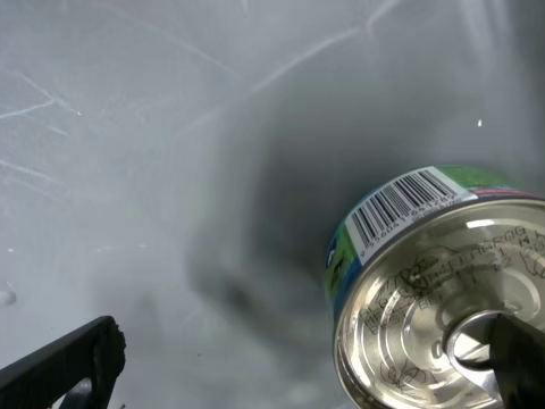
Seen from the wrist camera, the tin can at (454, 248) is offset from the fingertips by 36 mm to the right.
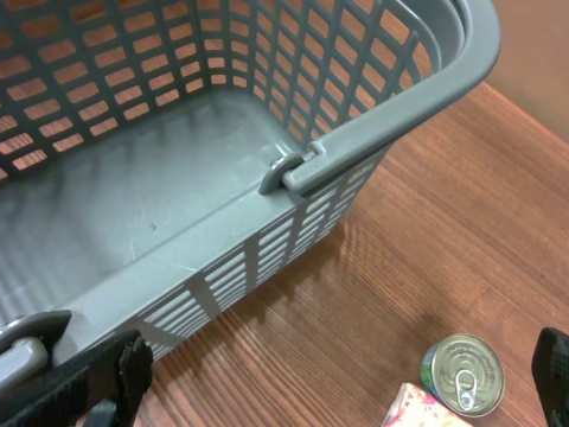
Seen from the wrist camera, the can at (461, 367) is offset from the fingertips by 117 mm to the right.
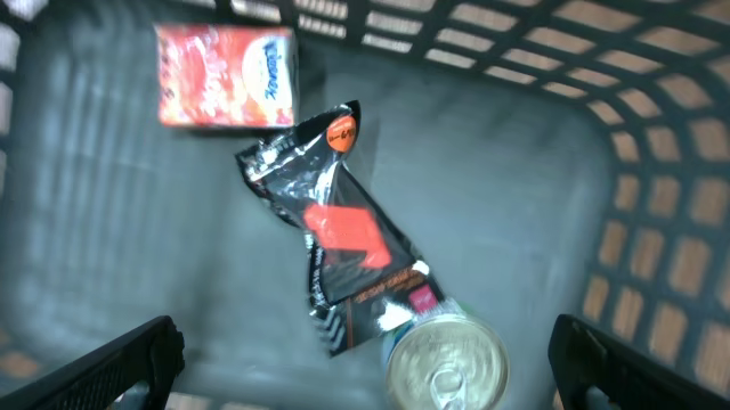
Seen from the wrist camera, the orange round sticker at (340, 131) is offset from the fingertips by 13 mm to the left.
